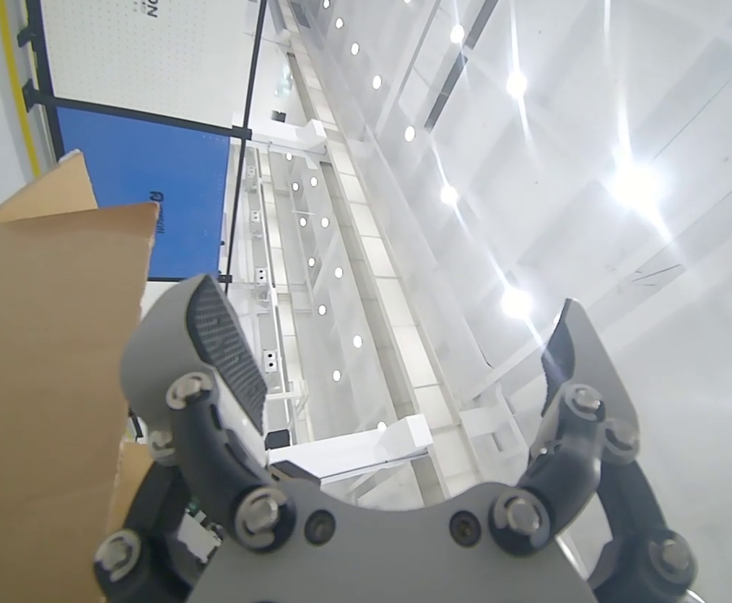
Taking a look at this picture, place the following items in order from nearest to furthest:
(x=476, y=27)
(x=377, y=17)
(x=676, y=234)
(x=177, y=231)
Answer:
(x=177, y=231) < (x=676, y=234) < (x=476, y=27) < (x=377, y=17)

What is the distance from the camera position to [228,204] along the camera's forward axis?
2726 mm

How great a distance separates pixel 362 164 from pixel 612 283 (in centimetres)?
616.3

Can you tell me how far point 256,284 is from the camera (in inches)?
334.73

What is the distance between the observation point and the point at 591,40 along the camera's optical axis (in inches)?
150.38

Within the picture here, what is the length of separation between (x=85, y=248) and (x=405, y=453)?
6785 millimetres

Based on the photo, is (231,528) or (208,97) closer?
(231,528)

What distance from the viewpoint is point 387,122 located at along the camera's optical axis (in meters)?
7.61

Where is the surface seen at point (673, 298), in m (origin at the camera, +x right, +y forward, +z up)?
(3.283, 3.345, 0.015)

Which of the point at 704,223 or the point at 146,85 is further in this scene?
the point at 704,223

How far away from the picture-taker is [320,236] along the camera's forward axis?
356.67 inches

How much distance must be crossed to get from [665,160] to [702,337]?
1.96 meters

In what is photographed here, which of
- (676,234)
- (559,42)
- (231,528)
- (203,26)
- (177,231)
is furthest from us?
(559,42)

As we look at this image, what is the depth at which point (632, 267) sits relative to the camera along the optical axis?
3823mm

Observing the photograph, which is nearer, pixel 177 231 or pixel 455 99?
pixel 177 231

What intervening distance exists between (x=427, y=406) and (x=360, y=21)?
9.21m

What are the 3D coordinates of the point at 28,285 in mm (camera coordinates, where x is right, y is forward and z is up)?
(-187, 195, 8)

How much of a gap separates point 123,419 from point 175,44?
2.29m

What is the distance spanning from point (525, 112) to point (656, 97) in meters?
1.82

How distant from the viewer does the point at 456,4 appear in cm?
558.9

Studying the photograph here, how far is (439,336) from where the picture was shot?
686.3 cm

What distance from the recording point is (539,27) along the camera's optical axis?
4417 mm

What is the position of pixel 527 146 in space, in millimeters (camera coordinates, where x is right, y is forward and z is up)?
(2427, 4883, 2352)
